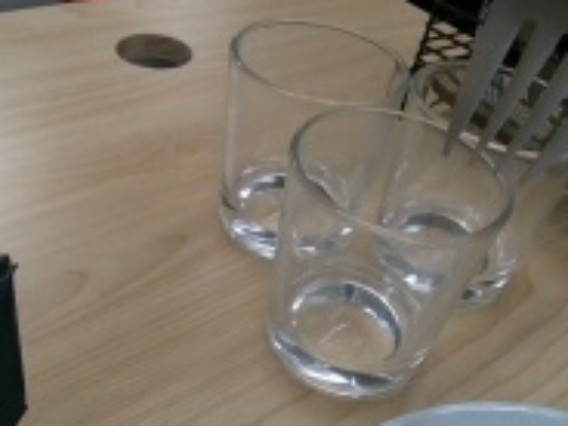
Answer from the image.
Q: Do you think the point at (x=242, y=245) or the point at (x=365, y=371) is closer to the camera?
A: the point at (x=365, y=371)
Q: Which of these is closer to the viewer: the point at (x=492, y=183) or the point at (x=134, y=288)?
A: the point at (x=492, y=183)
Q: Would you say the point at (x=75, y=276) or the point at (x=140, y=29) is farther from the camera?
A: the point at (x=140, y=29)
Q: If you measured straight from the point at (x=492, y=183) to the point at (x=134, y=288) with a ruler, what would you get in inches? No need to be exact. Write numbers in words.
A: six inches
Q: Not the pixel distance, the real one: how far is the point at (x=270, y=100) from the point at (x=140, y=29) in inches? No need to be exact. Write numbers in words.
A: ten inches
Q: Depth estimate for the point at (x=270, y=100), please. Measure in inches. No need to be exact. Write numbers in words.
A: ten inches
Q: Please give distance of the point at (x=365, y=371) from the point at (x=242, y=245). Measure in inches. No need to be exact. Write numbers in words.
A: four inches
